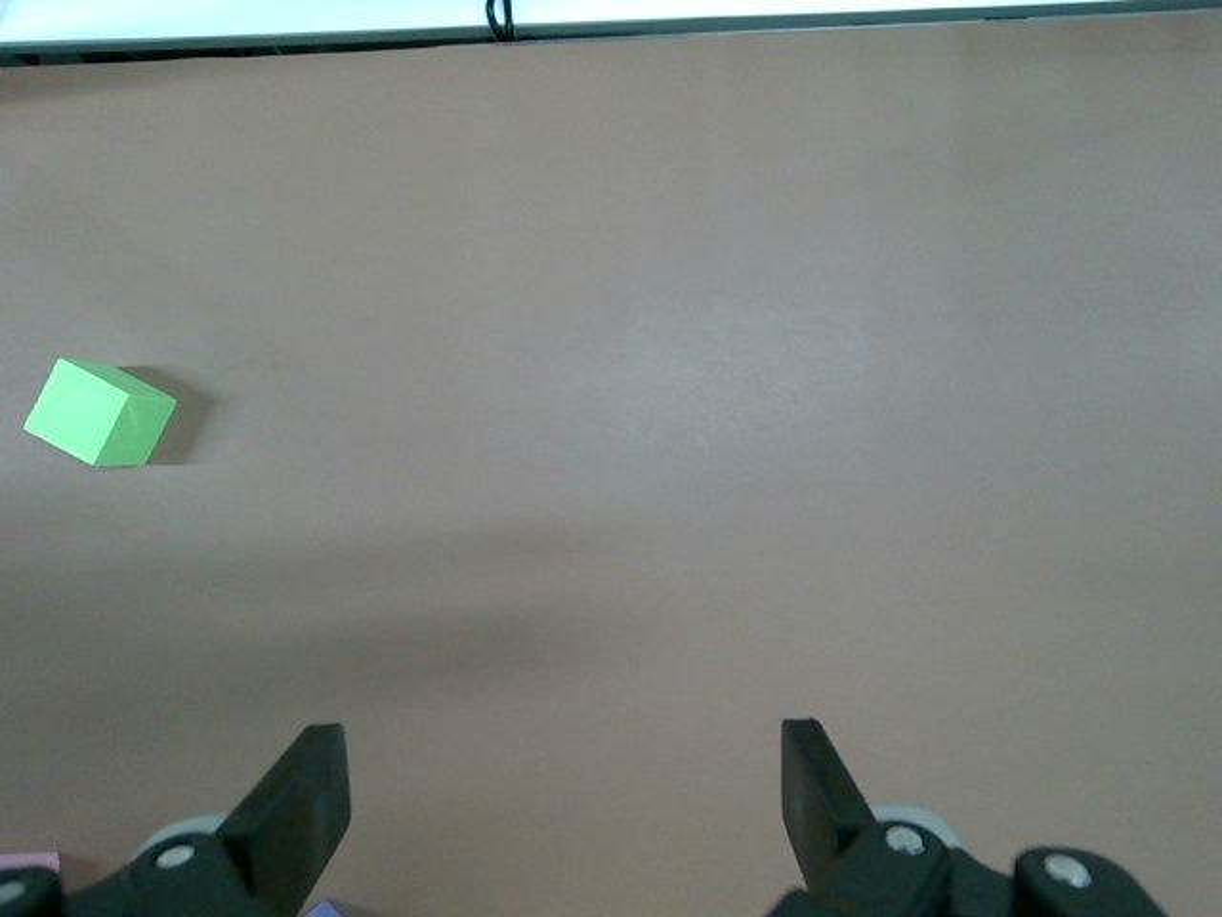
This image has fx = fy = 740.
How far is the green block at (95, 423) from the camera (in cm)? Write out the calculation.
Real size ≈ 7.3 cm
Opposite edges: (79, 457), (122, 371)
Apparent size = √((122 − 79)² + (457 − 371)²) = 96 px
Distance from the camera = focal length × real size / apparent size = 740 × 7.3 / 96 = 56.3 cm
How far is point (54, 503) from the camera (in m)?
0.608
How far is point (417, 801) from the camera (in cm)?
61.5
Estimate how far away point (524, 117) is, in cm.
60.7
